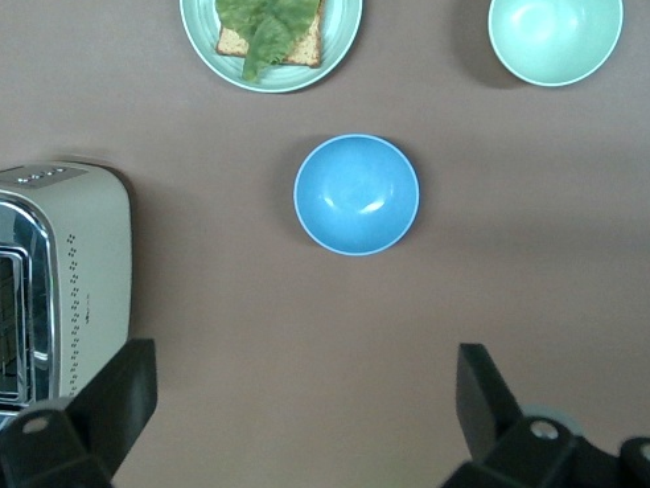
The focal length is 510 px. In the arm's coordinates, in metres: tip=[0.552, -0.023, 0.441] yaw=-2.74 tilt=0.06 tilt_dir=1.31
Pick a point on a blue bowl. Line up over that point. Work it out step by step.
Blue bowl: pixel (357, 181)
Going straight down, the gripper lands at: (345, 180)
Error right in the picture ≈ 0.014 m
Error up in the picture ≈ -0.002 m
Picture right, in the arm's axes = (cos(yaw), sin(yaw)) = (cos(-2.74), sin(-2.74)) = (-0.920, -0.391)
Picture up, in the arm's axes = (-sin(yaw), cos(yaw)) = (0.391, -0.920)
Move = error right × picture right + error up × picture up = 0.014 × (-0.920, -0.391) + (-0.002) × (0.391, -0.920) = (-0.014, -0.004) m
Target = tip + move = (0.552, -0.023) + (-0.014, -0.004) = (0.538, -0.027) m
Length of the move = √((-0.014)² + (-0.004)²) = 0.015 m
Lined up already (within 0.02 m)? 0.015 < 0.02, so yes
